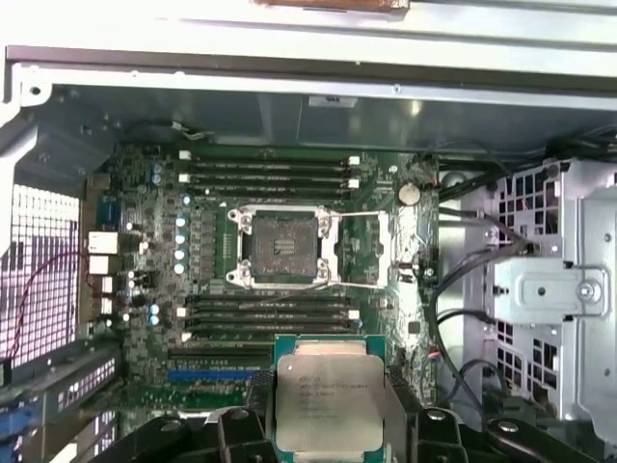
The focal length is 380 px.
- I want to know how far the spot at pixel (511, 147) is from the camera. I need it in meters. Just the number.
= 0.321
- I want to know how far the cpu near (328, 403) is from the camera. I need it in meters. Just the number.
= 0.152
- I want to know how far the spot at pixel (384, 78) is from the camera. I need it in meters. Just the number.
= 0.204
